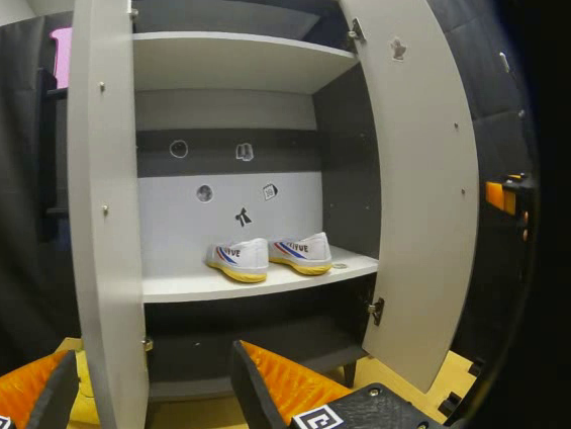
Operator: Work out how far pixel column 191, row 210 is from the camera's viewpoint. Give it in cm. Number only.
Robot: 73.7
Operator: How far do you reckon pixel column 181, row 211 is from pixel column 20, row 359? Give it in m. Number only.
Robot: 1.035
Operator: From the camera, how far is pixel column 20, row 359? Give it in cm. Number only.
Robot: 84.8
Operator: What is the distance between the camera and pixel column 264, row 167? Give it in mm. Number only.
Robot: 818
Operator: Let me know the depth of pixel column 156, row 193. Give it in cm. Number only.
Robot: 69.3
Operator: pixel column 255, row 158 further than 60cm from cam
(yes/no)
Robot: Yes
